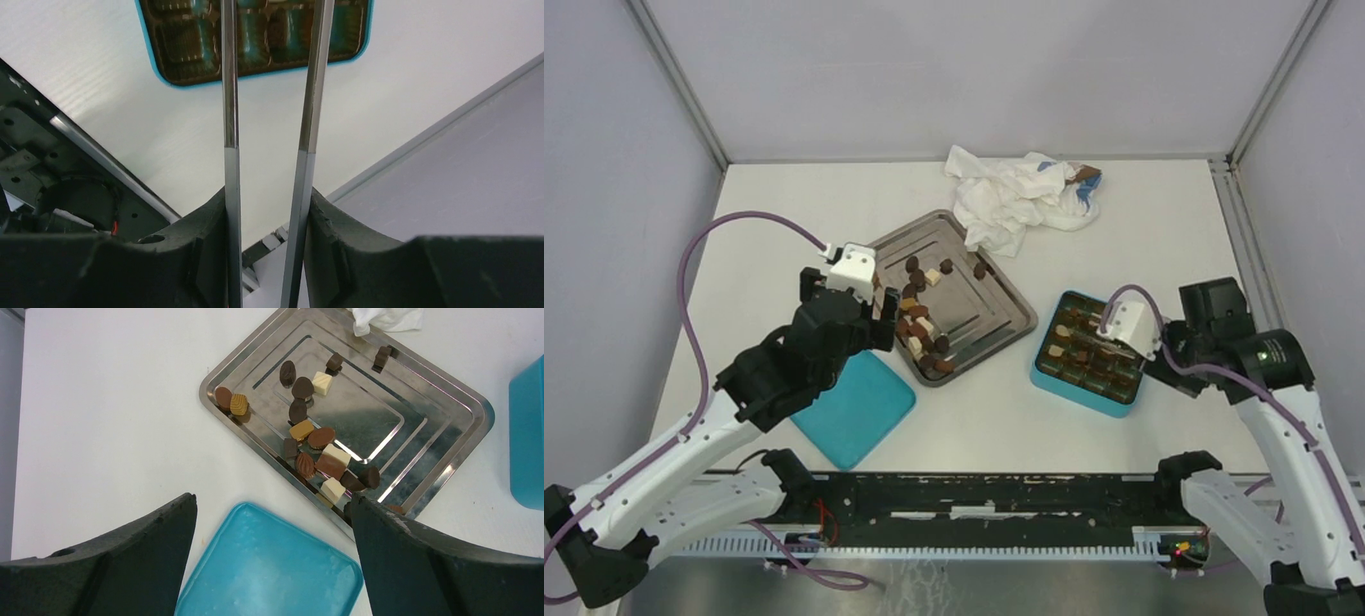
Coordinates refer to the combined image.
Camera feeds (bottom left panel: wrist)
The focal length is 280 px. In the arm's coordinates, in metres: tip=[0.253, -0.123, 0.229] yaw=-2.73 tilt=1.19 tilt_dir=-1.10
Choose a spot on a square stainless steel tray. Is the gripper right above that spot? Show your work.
Square stainless steel tray: pixel (449, 450)
Spot straight below the gripper: (295, 527)
Offset right in the image ≈ 0.201 m
Offset up in the image ≈ 0.096 m
Image right, in the arm's axes = (cos(yaw), sin(yaw)) = (cos(-2.73), sin(-2.73)) = (-0.916, -0.400)
Image up, in the arm's axes = (-sin(yaw), cos(yaw)) = (0.400, -0.916)
Move = offset right * image right + offset up * image up = 0.201 * (-0.916, -0.400) + 0.096 * (0.400, -0.916) = (-0.146, -0.168) m
New position = tip + move = (0.253, -0.123) + (-0.146, -0.168) = (0.107, -0.291) m
Length of the move = sqrt((-0.146)^2 + (-0.168)^2) = 0.223 m
Lined up (within 0.02 m)? 0.223 >= 0.02, so no
